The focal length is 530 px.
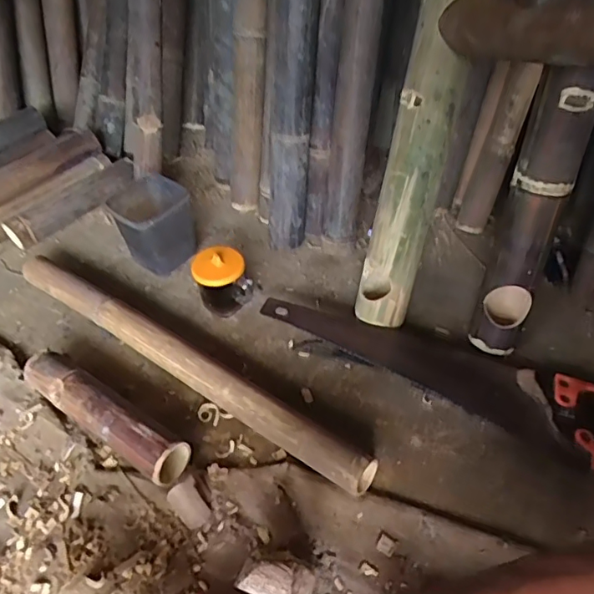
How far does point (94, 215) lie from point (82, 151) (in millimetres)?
141

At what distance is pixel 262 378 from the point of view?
0.754m

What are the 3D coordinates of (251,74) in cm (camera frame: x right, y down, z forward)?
(-7.3, -36.0, 86.5)

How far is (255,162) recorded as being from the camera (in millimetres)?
924

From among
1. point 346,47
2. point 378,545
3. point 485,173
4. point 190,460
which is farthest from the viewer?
point 485,173

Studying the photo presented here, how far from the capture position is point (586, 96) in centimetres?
57.4

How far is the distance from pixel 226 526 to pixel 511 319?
464mm

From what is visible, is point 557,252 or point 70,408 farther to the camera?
point 557,252

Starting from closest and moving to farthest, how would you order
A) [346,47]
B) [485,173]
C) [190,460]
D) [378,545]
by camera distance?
[378,545]
[190,460]
[346,47]
[485,173]

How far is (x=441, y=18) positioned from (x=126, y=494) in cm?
64.1

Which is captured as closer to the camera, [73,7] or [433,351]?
[433,351]

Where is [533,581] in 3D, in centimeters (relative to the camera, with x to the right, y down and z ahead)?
(14.6, 17.6, 33.1)

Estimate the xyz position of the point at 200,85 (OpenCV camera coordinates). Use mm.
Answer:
(-207, -455, 1150)

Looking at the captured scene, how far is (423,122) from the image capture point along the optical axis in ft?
2.046

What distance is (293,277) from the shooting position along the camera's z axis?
874 mm

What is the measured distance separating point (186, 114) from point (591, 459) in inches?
38.98

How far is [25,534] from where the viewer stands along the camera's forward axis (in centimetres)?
60.7

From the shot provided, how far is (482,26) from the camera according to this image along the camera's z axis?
1.722ft

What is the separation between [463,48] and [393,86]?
1.430 feet

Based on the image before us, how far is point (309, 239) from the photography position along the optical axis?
0.928m

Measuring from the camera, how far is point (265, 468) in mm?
639

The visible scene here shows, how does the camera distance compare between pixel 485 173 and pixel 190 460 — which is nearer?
pixel 190 460

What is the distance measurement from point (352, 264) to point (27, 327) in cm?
53.3
